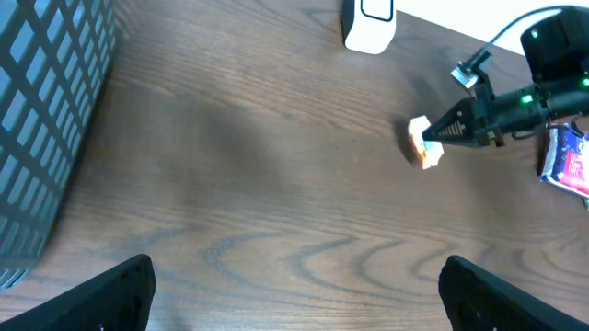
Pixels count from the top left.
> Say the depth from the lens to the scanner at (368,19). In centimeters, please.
52.7 cm
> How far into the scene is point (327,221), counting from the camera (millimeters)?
439 mm
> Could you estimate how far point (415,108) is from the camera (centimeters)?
58.9 cm
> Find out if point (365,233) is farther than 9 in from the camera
yes
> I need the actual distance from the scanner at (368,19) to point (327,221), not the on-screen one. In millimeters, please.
361 mm
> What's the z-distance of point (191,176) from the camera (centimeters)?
39.3 cm
